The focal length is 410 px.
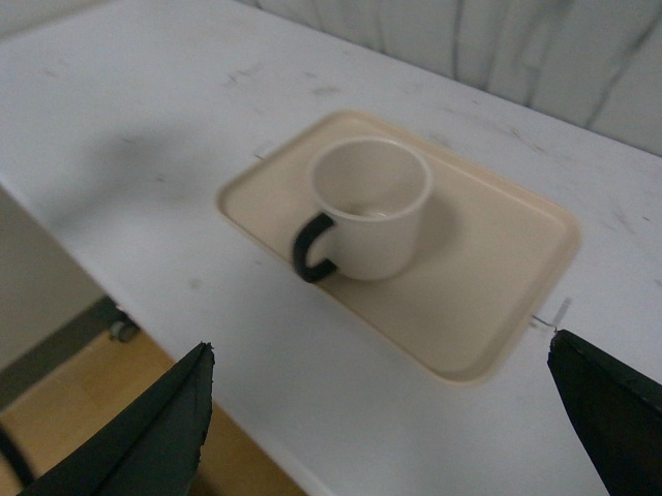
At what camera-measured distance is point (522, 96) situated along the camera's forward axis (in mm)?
513

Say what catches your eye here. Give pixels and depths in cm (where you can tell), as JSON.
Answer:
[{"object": "plate", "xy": [497, 269], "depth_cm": 36.7}, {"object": "mug", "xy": [371, 207], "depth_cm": 41.0}, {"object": "floor", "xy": [92, 413]}]

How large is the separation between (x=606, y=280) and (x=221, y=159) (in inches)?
16.10

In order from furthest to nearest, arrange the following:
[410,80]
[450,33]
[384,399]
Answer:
[410,80]
[450,33]
[384,399]

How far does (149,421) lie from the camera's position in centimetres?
7.2

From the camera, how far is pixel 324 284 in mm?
362

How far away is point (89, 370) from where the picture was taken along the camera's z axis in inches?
45.79

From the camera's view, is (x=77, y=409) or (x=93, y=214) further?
(x=77, y=409)

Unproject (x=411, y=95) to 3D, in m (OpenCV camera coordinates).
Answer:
(0.106, -0.210, 0.548)

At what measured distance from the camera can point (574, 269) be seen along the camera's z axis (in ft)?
1.208

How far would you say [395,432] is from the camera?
0.953 feet

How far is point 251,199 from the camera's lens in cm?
43.2

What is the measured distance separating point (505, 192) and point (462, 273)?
11.8 centimetres

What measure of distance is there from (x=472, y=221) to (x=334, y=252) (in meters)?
0.156

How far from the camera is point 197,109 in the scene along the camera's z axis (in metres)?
0.544

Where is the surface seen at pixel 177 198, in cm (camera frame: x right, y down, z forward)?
(-16.5, -5.8, 44.0)

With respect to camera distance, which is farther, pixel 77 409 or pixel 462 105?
pixel 77 409

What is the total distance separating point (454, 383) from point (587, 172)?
0.300 m
